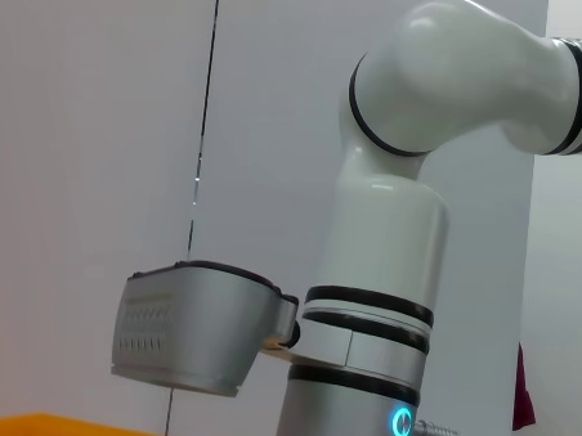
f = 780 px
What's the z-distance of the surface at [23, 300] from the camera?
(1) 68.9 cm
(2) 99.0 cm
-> 1
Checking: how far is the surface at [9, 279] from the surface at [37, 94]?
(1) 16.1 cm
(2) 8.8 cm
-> 1
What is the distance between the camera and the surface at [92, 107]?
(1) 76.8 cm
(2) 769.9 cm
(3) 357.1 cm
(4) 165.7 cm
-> 1
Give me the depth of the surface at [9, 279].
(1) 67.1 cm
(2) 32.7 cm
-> 1
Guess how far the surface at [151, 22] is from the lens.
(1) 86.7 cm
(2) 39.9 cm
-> 1
